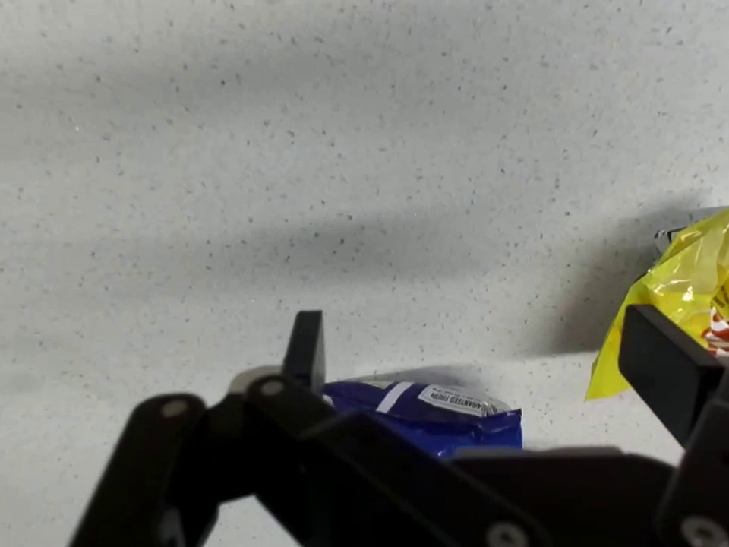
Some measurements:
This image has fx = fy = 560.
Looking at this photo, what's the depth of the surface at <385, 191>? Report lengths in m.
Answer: 0.272 m
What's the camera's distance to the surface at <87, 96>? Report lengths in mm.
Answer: 247 mm
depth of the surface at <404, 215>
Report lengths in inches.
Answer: 11.0 in
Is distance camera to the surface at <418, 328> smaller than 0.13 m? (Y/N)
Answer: N
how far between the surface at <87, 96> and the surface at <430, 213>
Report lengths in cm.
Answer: 16.5 cm
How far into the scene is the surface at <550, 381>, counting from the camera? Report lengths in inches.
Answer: 13.2 in
